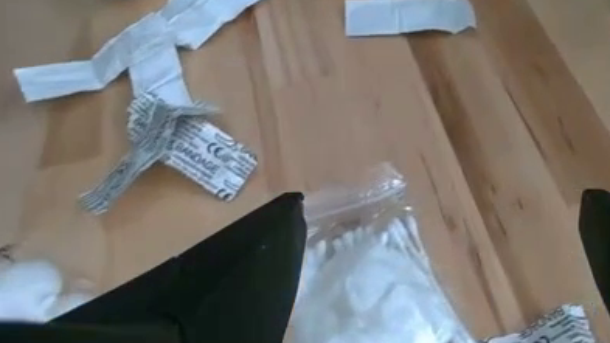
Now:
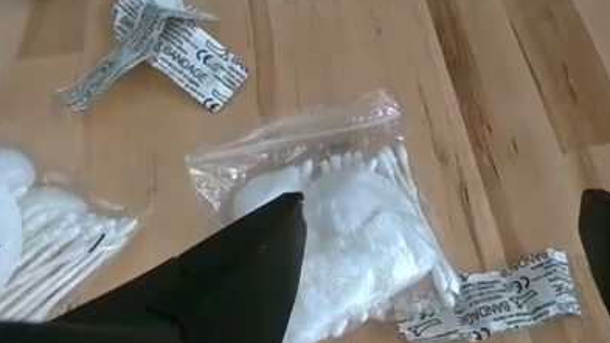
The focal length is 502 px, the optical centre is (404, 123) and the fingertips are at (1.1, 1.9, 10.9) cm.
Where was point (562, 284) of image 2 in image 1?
[582, 340]
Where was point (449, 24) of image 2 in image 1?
[444, 90]
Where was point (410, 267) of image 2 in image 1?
[429, 339]
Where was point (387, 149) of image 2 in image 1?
[396, 221]
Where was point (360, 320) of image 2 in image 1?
out of view
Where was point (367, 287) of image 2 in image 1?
out of view
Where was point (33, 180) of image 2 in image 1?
[60, 289]
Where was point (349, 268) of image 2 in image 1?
out of view
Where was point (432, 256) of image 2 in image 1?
[450, 326]
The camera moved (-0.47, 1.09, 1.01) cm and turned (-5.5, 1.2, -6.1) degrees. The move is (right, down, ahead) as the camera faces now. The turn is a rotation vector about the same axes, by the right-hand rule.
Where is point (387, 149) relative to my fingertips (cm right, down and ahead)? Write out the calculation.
Match in image 1: (396, 221)
Lens distortion: small
Without the rotation = (396, 221) rotated by (5.5, -1.2, 6.1) degrees = (378, 170)
Disparity in y = 170 − 149 = 21 px
Pixels from centre = 170 − 123 = 47 px
Depth = (focal length × move down − pixels from centre × move ahead) ÷ disparity = (502 × 1.09 − 47 × 1.01) ÷ 21 = (547.18 − 47.47) ÷ 21 = 499.71 ÷ 21 = 23.8 cm
Right of the camera = (x − centre x) × depth ÷ focal length = (387 − 404) × 23.8 ÷ 502 = -0.8 cm
Down from the camera = (y − centre y) × depth ÷ focal length = (149 − 123) × 23.8 ÷ 502 = 1.2 cm
Offset = (right, down, depth) − fingertips = (-0.8, 1.2, 23.8) − (1.1, 1.9, 10.9) = (-1.9, -0.7, 12.9) cm
If I closed now, would that point be between the fingertips? no
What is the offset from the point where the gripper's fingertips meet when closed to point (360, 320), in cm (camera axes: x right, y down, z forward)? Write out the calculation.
Match in image 1: out of view, so can't triangulate
Depth ≈ 18.6 cm
Right of the camera = (x − centre x) × depth ÷ focal length = (360 − 404) × 18.6 ÷ 502 = -1.6 cm
Down from the camera = (y − centre y) × depth ÷ focal length = (320 − 123) × 18.6 ÷ 502 = 7.3 cm
Offset = (right, down, depth) − fingertips = (-1.6, 7.3, 18.6) − (1.1, 1.9, 10.9) = (-2.7, 5.4, 7.7) cm
If I closed now, would that point be between the fingertips? no
